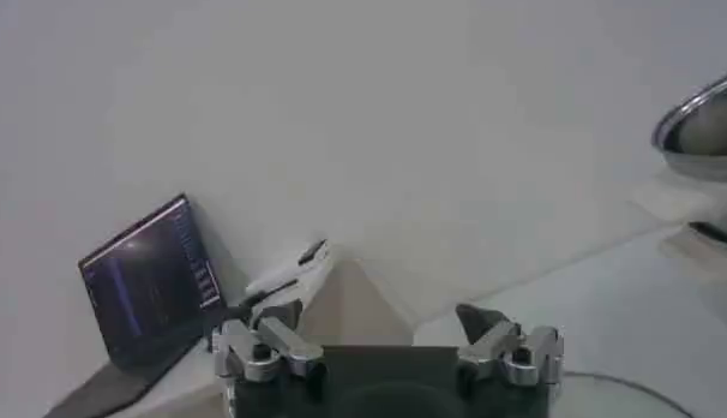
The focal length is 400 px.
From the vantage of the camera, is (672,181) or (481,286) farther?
(481,286)

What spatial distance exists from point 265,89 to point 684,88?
0.646 metres

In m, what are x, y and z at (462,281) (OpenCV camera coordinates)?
(0.182, 0.133, 0.725)

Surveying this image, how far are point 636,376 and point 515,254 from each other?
0.955 ft

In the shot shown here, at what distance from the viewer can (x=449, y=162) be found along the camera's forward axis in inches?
26.28

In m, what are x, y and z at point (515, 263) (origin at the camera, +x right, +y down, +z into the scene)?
(0.266, 0.096, 0.693)

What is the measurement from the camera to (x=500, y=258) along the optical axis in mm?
695

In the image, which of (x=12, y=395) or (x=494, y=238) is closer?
(x=494, y=238)

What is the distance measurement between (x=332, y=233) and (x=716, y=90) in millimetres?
570

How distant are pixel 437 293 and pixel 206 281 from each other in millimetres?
455

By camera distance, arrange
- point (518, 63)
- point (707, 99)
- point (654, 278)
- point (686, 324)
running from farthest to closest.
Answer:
point (518, 63) → point (654, 278) → point (686, 324) → point (707, 99)

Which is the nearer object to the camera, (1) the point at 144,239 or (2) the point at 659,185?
(2) the point at 659,185

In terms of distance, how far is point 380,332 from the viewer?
79.5 centimetres

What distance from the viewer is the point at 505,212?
2.198 feet

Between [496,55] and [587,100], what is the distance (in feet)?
0.497

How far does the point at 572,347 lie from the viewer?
0.497m

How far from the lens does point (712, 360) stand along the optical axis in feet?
1.266

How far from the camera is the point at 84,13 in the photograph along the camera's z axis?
0.735 m

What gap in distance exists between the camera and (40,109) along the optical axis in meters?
0.819

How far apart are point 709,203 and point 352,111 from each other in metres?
0.509

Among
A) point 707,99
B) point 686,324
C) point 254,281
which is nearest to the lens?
point 707,99

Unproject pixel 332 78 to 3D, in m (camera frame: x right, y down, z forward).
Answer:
(-0.052, -0.220, 0.670)

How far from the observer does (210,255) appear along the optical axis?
0.832 metres
